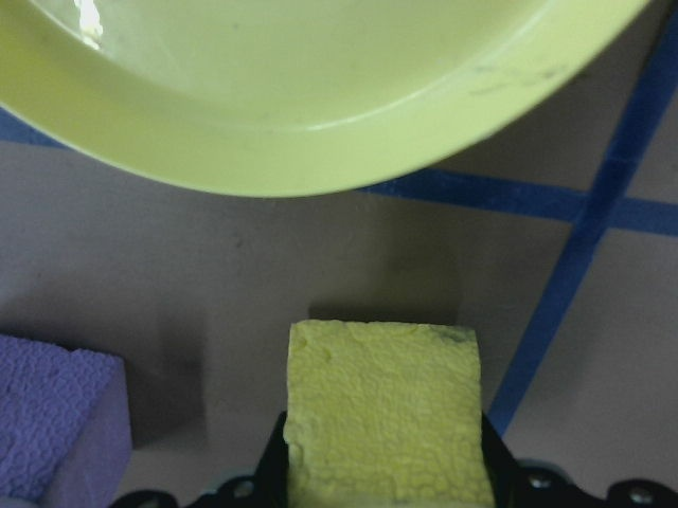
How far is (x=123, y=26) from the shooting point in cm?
11.9

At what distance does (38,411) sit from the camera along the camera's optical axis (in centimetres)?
16.4

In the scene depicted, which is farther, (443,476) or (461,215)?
(461,215)

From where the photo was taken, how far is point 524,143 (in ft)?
0.432

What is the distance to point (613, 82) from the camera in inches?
4.78

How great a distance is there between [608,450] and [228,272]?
0.551 feet

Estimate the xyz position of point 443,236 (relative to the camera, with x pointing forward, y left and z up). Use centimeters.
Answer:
(14.9, -3.0, 0.5)

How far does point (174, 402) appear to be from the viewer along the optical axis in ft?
0.660

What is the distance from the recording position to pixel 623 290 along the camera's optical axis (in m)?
0.155

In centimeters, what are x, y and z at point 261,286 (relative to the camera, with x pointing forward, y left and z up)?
(16.5, 2.8, -1.1)

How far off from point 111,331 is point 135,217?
0.053m

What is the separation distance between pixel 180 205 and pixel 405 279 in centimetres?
7.4

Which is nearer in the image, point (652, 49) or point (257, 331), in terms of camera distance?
point (652, 49)

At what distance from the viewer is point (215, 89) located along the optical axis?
0.410 feet

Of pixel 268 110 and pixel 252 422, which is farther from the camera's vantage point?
pixel 252 422

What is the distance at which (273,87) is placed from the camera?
0.124 meters

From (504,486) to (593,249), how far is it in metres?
0.075

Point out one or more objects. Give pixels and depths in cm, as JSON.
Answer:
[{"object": "yellow block", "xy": [381, 412], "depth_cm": 13.1}]
